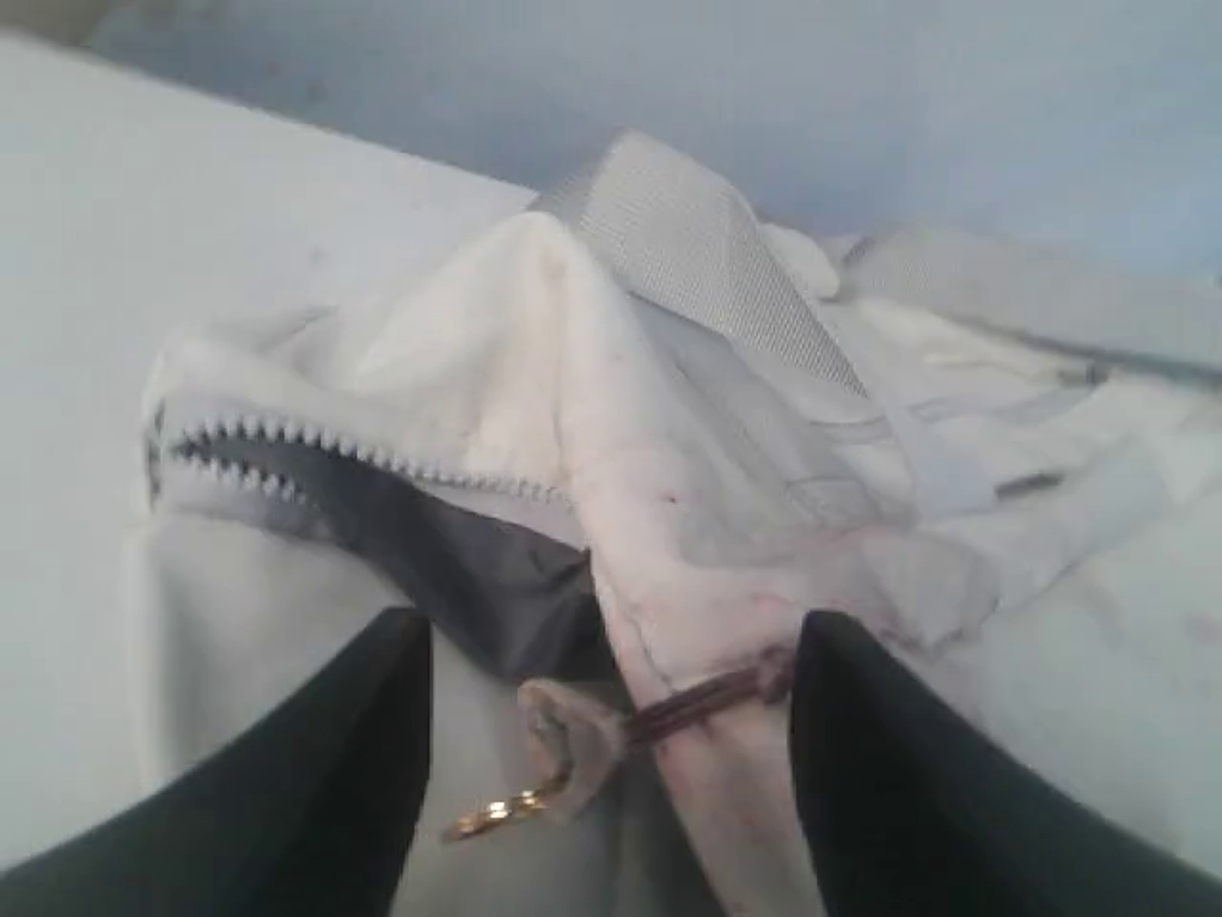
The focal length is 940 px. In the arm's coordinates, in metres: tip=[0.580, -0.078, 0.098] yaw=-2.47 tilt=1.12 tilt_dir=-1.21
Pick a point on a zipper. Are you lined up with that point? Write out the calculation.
Zipper: at (316, 461)
Spot straight below the gripper: (351, 839)
Gap right in the image: about -0.031 m
Gap up in the image: about 0.054 m
Image right, in the arm's axes = (cos(yaw), sin(yaw)) = (cos(-2.47), sin(-2.47)) = (-0.783, -0.622)
Image up, in the arm's axes = (-sin(yaw), cos(yaw)) = (0.622, -0.783)
Move = gap right * image right + gap up * image up = -0.031 * (-0.783, -0.622) + 0.054 * (0.622, -0.783) = (0.058, -0.023) m
Goal = tip + move = (0.580, -0.078) + (0.058, -0.023) = (0.638, -0.101) m
Length of the move = sqrt(0.058^2 + (-0.023)^2) = 0.062 m
Lined up (within 0.02 m)? 0.062 >= 0.02, so no
